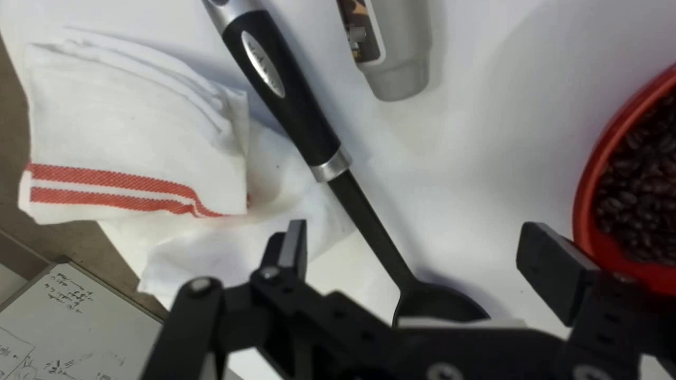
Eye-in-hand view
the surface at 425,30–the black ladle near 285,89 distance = 8 centimeters.
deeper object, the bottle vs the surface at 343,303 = The bottle.
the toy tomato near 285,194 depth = Not in this picture.
